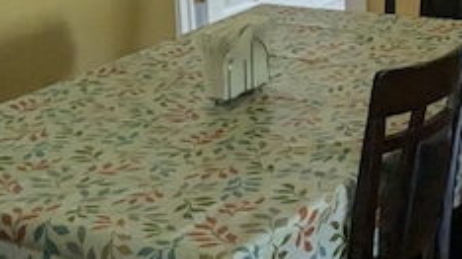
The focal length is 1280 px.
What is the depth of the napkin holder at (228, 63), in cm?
248.2
